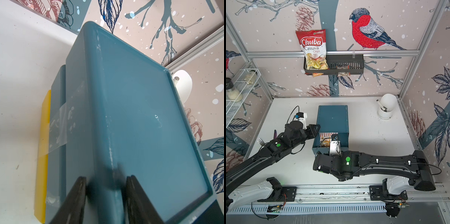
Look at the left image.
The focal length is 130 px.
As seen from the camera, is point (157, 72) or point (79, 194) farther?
point (157, 72)

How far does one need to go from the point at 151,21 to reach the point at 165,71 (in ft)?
1.437

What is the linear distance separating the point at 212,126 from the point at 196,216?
635 millimetres

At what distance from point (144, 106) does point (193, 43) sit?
781mm

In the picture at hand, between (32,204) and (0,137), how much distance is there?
128mm

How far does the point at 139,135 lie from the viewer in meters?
0.130

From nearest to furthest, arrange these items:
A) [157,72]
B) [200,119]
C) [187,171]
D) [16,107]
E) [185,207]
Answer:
1. [185,207]
2. [187,171]
3. [157,72]
4. [16,107]
5. [200,119]

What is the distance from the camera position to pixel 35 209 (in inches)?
8.58

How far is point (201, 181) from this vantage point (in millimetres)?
177

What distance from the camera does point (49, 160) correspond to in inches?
6.98

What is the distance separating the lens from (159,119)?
169 millimetres

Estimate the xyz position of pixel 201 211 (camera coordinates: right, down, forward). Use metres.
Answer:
(0.100, 0.105, 0.147)

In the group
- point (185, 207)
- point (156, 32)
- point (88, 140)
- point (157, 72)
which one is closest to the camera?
point (88, 140)

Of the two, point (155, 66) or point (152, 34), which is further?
point (152, 34)

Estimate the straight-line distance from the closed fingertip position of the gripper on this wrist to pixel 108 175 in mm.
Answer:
14

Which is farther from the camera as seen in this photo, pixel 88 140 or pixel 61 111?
pixel 61 111

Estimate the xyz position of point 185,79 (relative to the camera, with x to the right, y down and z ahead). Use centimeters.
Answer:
(30.3, -12.6, 53.2)

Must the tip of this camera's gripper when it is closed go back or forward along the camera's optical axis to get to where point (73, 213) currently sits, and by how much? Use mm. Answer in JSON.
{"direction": "back", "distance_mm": 33}

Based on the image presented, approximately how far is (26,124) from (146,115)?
250 mm

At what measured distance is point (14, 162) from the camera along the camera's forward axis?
0.227 metres

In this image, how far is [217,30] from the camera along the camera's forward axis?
2.042 ft

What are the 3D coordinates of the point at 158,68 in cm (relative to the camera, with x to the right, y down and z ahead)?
(8.1, -7.2, 22.5)

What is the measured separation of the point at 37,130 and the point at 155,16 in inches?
23.99

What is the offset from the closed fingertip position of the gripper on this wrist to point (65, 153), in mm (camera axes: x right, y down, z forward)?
(-49, -5, 44)

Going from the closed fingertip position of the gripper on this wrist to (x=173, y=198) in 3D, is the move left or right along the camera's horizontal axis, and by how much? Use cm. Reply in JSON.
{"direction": "right", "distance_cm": 6.6}

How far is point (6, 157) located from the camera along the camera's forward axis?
0.222 meters

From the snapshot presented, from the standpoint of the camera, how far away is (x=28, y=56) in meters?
0.319
